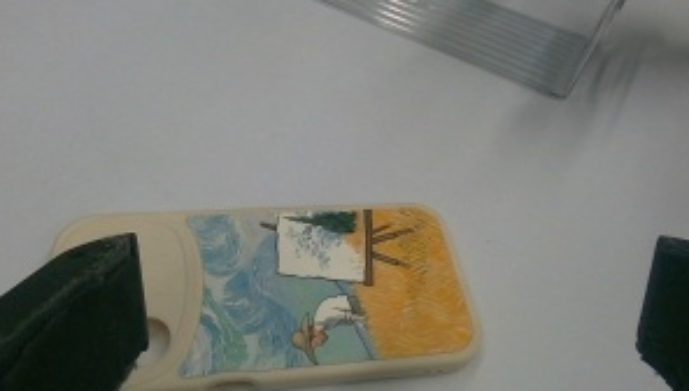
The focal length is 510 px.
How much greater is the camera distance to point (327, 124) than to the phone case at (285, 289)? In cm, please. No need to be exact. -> around 9 cm
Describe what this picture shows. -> A beige phone case with a painted design of an artist's easel and a figure in a hat lies on a white surface between two dark gripper fingers, with part of a clear ridged item behind it.
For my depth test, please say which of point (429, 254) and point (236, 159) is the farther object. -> point (236, 159)
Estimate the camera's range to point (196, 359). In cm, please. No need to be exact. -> around 19 cm
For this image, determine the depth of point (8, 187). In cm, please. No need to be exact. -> around 24 cm
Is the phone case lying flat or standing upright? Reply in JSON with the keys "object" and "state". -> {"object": "phone case", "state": "lying flat"}
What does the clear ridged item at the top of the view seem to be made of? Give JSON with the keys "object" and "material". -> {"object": "clear ridged item", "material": "clear plastic"}
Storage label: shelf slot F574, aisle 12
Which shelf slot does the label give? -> The label gives shelf slot F574.
